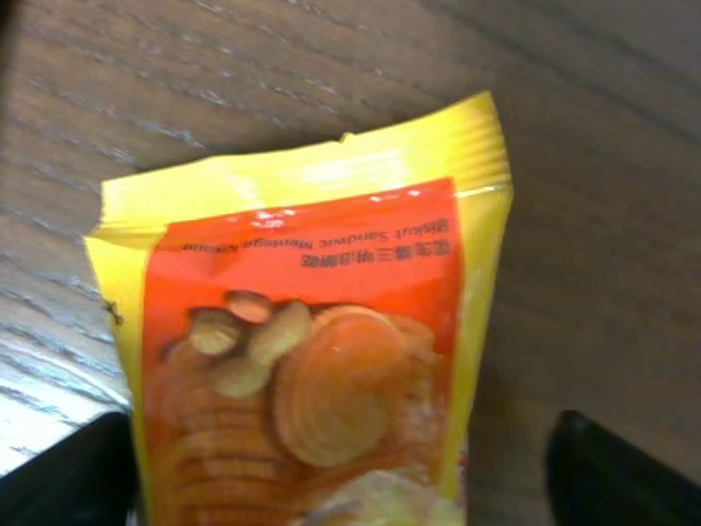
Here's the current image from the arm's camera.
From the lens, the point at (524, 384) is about 107 millimeters away.
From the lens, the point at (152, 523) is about 74 millimeters away.
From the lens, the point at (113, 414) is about 91 millimeters away.
